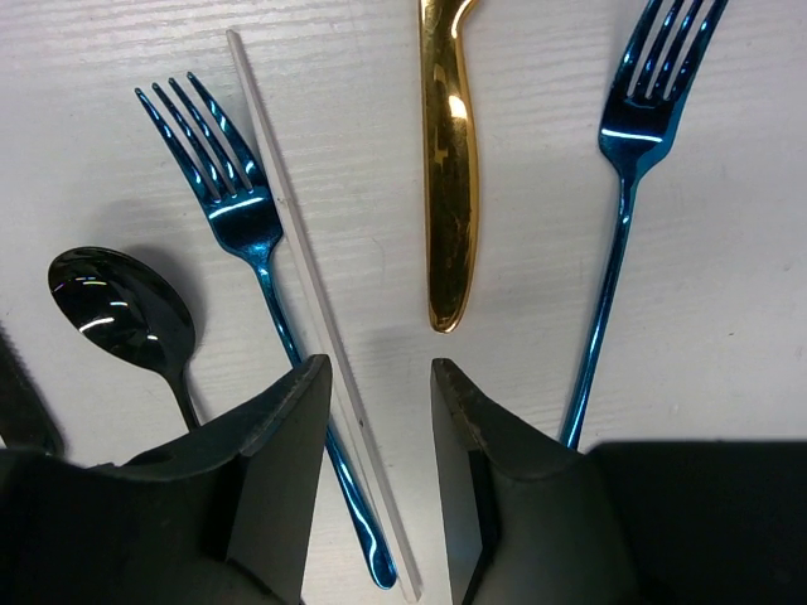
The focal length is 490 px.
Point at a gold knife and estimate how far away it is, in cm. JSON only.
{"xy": [448, 177], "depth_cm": 15.2}
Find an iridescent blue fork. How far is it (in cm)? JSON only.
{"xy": [240, 208], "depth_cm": 15.7}
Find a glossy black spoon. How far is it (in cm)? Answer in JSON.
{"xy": [120, 309], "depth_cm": 15.1}
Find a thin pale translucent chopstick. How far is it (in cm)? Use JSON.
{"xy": [309, 290], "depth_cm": 16.9}
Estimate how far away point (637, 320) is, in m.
0.17
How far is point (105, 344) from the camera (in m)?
0.16
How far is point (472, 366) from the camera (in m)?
0.18
